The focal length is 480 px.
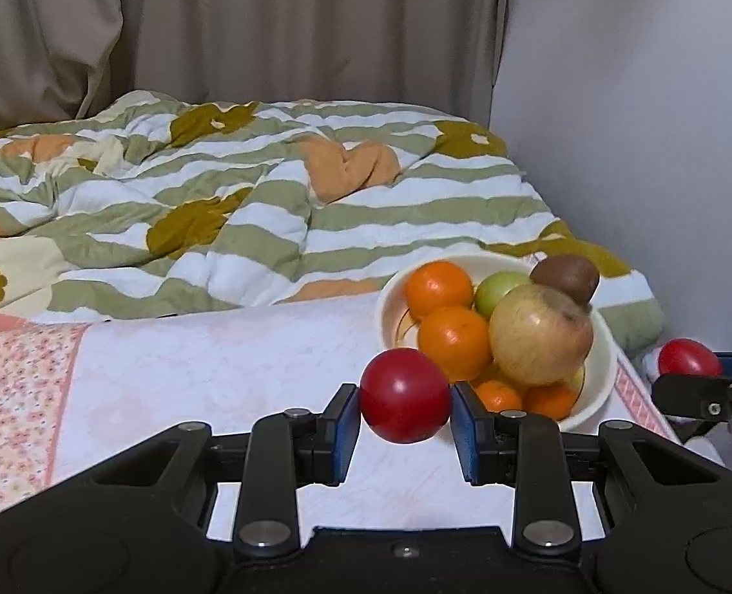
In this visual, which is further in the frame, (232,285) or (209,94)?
(209,94)

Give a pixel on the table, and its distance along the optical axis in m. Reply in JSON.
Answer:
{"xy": [228, 366], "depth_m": 0.366}

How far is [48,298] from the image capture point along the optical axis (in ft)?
2.129

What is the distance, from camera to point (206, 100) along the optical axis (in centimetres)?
135.6

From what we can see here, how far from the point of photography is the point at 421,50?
137.2 centimetres

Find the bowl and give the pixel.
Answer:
(595, 353)

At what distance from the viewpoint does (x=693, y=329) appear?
75.1cm

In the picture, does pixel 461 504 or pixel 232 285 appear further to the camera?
pixel 232 285

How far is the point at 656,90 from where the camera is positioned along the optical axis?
740mm

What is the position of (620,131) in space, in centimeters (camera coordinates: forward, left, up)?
(86.7, -53.0, 34.9)

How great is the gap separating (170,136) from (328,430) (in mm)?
1114

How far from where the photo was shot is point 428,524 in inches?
11.08

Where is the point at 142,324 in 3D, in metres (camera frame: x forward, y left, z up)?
(0.395, 0.199, -0.025)

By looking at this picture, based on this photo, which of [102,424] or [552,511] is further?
[102,424]

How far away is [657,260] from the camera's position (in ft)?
2.712

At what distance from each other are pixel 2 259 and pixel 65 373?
0.499m

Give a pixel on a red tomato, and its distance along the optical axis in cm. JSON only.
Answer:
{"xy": [405, 395], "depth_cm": 14.4}

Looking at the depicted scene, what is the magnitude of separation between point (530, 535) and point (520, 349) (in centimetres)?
24.8

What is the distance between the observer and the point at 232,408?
1.111ft

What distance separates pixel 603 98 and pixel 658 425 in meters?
0.831
